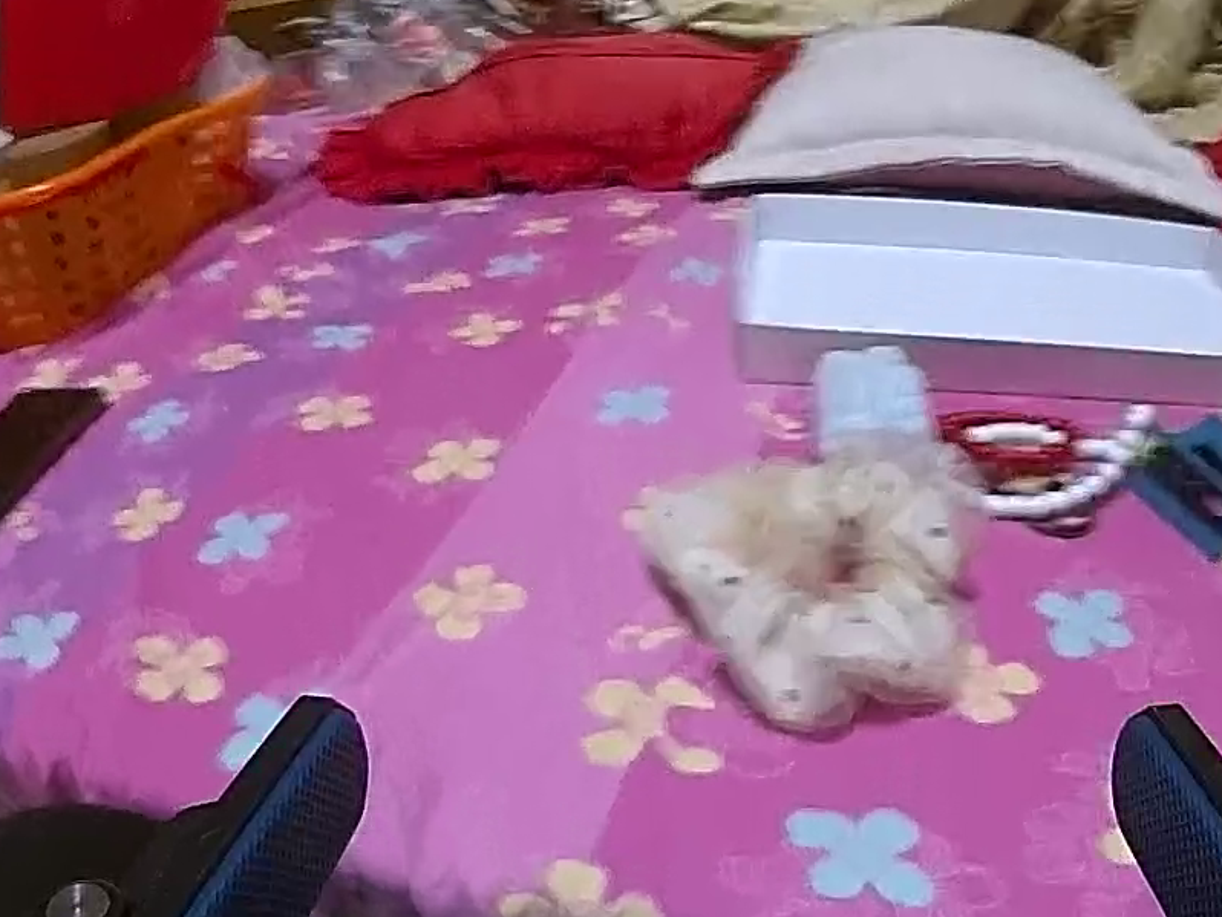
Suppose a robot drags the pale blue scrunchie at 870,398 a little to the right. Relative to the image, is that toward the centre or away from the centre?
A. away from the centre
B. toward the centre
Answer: A
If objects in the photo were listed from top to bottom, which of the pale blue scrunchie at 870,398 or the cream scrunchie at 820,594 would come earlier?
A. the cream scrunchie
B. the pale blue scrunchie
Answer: B
